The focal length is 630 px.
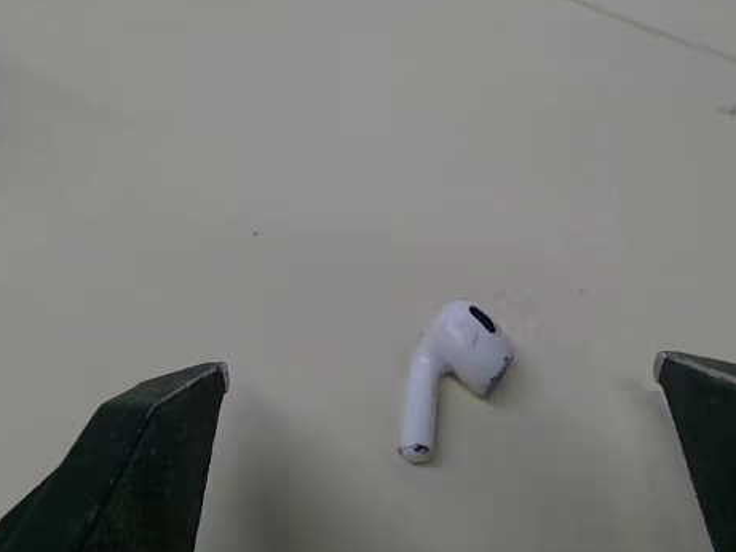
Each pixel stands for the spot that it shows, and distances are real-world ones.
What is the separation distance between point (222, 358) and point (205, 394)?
0.027 m

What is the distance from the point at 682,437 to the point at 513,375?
1.30 inches

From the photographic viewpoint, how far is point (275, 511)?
0.101 m

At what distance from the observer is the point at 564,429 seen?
0.357 feet

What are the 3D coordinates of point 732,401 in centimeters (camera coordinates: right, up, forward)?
(4.8, -1.6, 7.9)

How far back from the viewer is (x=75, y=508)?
6.0 centimetres

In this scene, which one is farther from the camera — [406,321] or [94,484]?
[406,321]

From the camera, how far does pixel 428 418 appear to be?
0.356 feet

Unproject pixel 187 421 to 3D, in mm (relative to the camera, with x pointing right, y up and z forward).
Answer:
(-24, -20, 83)

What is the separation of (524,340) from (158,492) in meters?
0.073

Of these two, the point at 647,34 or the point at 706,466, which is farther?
the point at 647,34

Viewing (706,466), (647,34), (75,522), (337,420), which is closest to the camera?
(75,522)

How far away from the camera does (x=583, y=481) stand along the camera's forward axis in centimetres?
10.2

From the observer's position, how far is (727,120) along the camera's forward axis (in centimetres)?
16.4

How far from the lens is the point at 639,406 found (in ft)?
0.361

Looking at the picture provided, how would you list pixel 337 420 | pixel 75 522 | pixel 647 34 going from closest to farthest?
1. pixel 75 522
2. pixel 337 420
3. pixel 647 34

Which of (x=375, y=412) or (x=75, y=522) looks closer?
(x=75, y=522)

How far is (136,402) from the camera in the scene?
0.075 meters

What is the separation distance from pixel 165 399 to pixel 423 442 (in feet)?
0.153

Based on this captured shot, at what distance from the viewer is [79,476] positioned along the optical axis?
2.51 inches

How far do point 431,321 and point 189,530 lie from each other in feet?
0.195

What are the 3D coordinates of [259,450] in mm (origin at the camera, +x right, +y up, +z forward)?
(-19, -30, 108)
